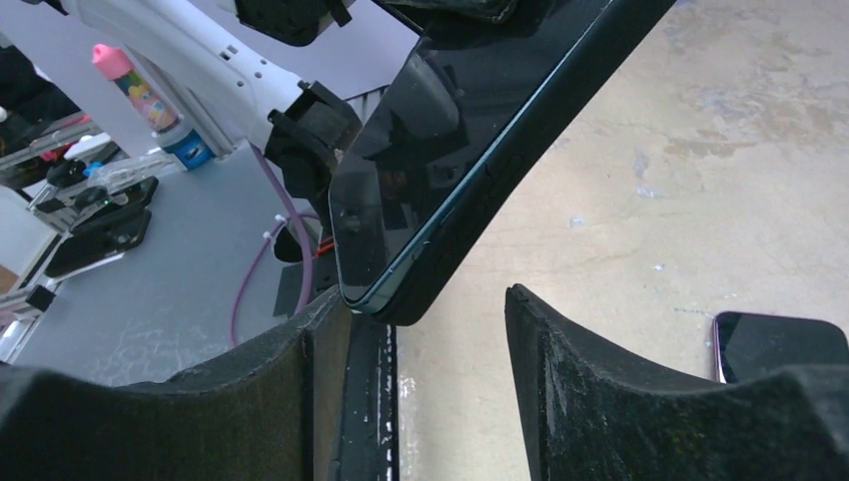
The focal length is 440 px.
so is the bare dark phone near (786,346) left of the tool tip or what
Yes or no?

no

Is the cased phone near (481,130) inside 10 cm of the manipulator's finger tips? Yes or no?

yes

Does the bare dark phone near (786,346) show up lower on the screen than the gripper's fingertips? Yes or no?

yes

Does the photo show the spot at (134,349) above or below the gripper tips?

below

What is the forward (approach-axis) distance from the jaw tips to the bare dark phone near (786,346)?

4.0 cm

